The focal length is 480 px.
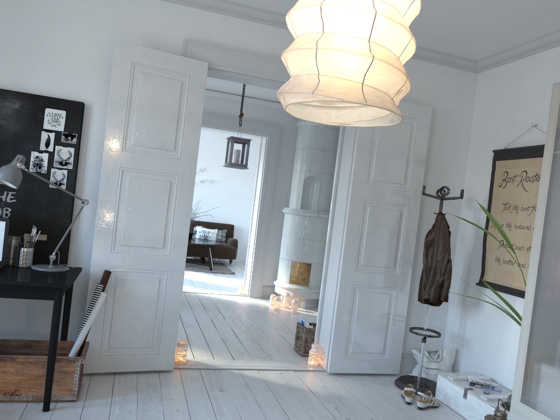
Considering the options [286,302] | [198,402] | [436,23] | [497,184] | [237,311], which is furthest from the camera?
[286,302]

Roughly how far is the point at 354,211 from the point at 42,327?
8.26 feet

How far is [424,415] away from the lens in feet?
11.3

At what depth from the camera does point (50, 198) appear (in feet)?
11.1

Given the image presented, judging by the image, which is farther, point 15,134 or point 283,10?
point 283,10

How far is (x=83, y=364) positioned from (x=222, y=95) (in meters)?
4.38

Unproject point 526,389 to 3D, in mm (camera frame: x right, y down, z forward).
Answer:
(2398, 1657, 4720)

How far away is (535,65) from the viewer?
12.3 ft

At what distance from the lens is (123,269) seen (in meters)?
3.47

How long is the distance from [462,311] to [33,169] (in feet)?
11.8

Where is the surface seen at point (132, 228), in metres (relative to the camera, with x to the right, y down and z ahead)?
(-1.05, 0.07, 3.47)

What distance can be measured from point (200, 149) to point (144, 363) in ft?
24.8

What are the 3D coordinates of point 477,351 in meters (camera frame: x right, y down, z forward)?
(1.63, 1.10, 4.01)

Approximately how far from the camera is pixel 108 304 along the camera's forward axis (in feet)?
11.3

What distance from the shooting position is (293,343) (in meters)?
4.87

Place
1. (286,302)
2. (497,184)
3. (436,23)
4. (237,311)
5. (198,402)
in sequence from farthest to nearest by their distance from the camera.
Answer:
1. (286,302)
2. (237,311)
3. (497,184)
4. (436,23)
5. (198,402)

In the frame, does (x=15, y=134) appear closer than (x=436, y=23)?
Yes

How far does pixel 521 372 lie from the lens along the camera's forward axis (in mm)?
2614

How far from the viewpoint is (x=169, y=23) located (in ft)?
11.8

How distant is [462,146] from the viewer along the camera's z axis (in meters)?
4.37

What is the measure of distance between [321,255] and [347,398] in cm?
319

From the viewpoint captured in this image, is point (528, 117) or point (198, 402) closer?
point (198, 402)

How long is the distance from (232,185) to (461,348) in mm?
7435
